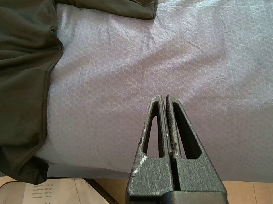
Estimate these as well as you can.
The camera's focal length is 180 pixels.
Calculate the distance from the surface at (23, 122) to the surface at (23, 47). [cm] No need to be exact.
Approximately 12 cm
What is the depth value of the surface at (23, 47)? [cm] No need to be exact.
Approximately 29 cm
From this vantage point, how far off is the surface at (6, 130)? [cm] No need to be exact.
Approximately 25 cm
